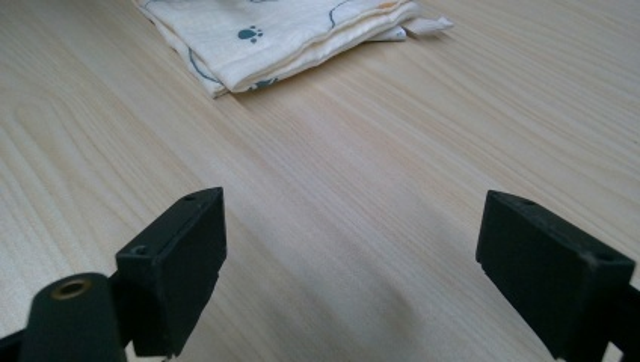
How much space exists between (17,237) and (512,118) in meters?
0.24

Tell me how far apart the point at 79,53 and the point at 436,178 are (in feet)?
0.66

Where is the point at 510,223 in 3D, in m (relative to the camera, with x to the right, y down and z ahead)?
(0.048, 0.011, 0.082)

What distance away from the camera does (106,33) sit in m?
0.19

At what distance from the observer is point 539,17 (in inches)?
9.84

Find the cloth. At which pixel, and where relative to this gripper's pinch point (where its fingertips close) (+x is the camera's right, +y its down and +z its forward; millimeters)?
[293,33], offset (-23, -88, 69)

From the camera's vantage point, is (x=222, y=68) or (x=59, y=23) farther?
(x=59, y=23)

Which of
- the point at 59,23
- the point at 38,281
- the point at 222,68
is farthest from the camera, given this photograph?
the point at 59,23

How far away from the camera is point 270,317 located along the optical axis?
0.388 feet

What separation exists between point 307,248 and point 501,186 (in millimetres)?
102

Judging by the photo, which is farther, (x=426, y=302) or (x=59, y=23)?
(x=59, y=23)

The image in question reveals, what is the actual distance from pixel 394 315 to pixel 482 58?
0.584 ft

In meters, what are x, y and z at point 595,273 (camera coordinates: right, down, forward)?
(0.051, 0.017, 0.061)

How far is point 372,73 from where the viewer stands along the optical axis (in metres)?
0.19

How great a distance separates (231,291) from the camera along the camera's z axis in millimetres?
121

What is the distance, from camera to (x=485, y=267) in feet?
0.31

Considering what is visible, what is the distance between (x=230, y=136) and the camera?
6.24 inches

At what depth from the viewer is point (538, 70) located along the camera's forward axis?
0.21 m
